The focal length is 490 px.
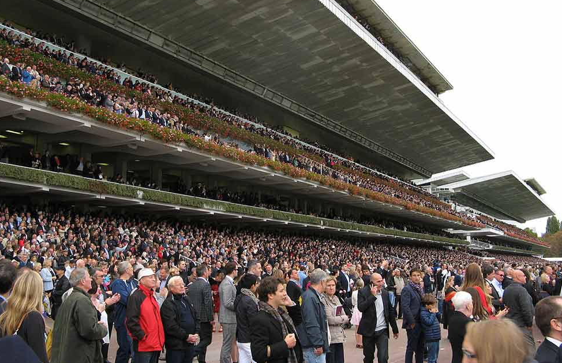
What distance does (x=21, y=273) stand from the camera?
408 centimetres

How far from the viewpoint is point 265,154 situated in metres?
27.9

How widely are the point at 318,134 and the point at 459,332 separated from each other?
38777 millimetres

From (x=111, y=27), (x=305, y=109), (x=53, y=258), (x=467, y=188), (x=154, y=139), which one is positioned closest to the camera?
(x=53, y=258)

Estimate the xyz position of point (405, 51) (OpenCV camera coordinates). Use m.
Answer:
(10.42, -10.87, 40.89)

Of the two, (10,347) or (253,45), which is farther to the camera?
(253,45)

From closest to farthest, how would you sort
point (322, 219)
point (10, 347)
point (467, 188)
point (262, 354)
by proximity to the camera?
point (10, 347) → point (262, 354) → point (322, 219) → point (467, 188)

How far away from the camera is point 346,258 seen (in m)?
28.4

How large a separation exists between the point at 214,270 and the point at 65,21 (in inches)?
764

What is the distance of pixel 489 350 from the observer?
2594 millimetres

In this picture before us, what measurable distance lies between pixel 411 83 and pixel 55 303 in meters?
31.4

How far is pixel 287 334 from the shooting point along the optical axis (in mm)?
4634

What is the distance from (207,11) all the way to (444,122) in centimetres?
2679

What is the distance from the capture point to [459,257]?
4459 centimetres

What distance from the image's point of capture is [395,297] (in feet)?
35.8

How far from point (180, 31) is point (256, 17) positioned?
14.8ft

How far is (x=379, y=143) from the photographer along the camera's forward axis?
161 ft

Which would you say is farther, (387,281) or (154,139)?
(154,139)

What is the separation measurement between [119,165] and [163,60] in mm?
8792

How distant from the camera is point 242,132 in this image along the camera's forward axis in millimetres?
27997

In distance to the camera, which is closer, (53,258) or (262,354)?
(262,354)

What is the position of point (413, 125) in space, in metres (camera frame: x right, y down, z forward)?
(12.15, -5.11, 44.59)

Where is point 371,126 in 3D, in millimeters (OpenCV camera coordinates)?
(8137, -4990, 43980)
